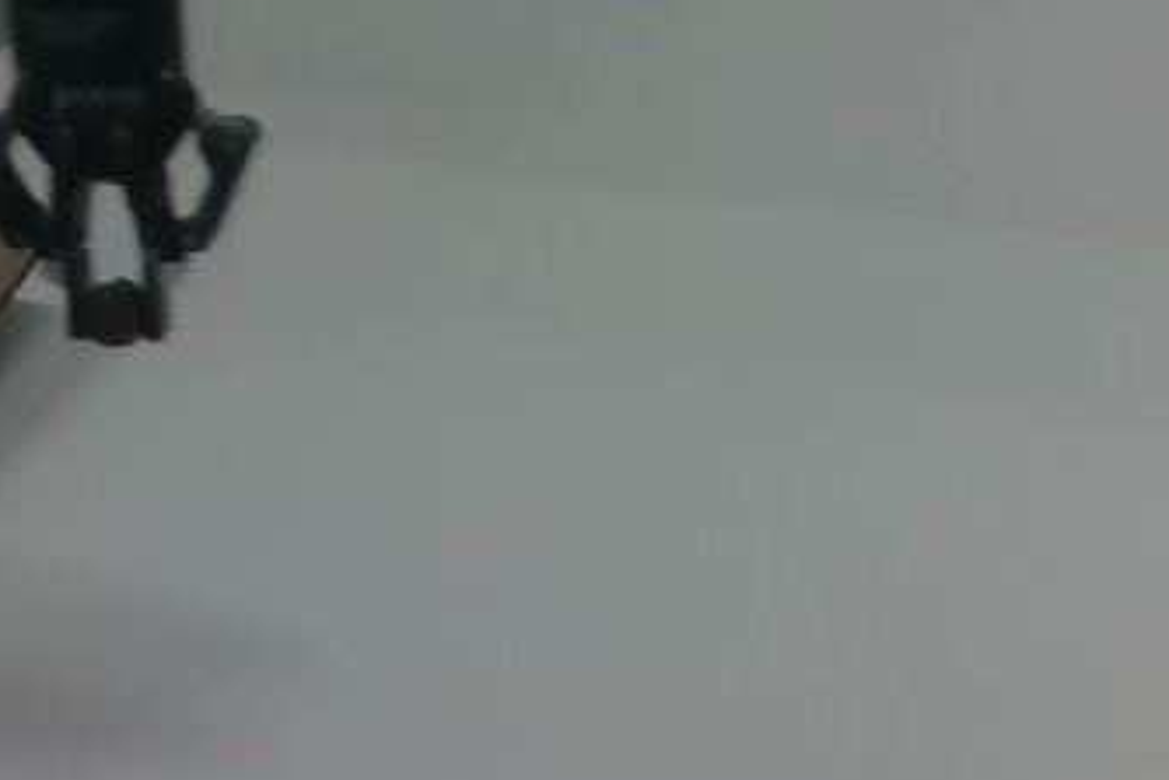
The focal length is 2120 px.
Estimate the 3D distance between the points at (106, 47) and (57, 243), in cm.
10.3
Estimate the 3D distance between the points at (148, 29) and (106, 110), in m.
0.047
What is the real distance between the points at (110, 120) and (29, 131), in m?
0.037
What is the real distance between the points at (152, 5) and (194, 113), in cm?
5.3
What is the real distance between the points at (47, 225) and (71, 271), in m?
0.024
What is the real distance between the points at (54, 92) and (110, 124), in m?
0.027
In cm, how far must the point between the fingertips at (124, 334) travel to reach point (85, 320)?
1.9
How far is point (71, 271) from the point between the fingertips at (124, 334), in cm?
4.0
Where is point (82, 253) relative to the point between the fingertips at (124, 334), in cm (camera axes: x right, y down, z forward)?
-1.7, -3.6, -1.2
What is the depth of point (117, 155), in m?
0.909
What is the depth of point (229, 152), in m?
0.908
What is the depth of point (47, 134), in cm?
91.8
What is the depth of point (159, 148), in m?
0.913
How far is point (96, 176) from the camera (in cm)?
92.2
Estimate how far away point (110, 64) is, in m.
0.879
